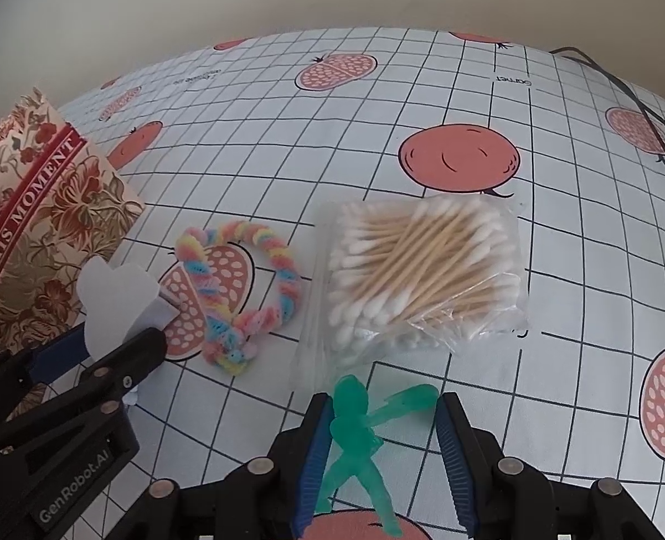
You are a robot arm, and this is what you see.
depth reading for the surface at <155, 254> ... 193 mm.
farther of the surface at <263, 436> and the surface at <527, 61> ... The surface at <527, 61>.
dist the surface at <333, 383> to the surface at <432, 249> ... 67 mm.
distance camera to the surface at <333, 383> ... 134 mm.
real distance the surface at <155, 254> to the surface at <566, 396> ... 234 mm.
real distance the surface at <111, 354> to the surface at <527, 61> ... 368 mm.
